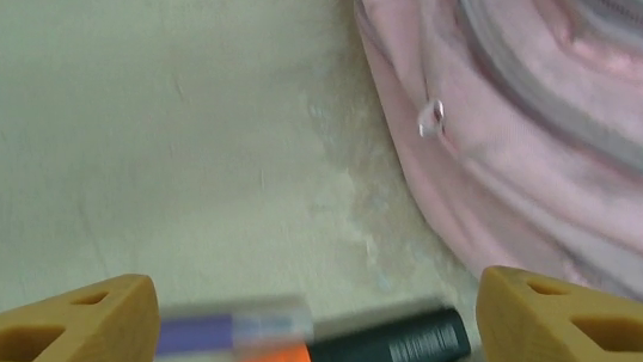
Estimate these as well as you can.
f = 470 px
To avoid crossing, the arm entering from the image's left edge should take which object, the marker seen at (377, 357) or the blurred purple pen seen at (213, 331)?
the blurred purple pen
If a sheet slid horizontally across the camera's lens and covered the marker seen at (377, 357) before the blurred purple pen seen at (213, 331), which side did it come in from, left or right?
right
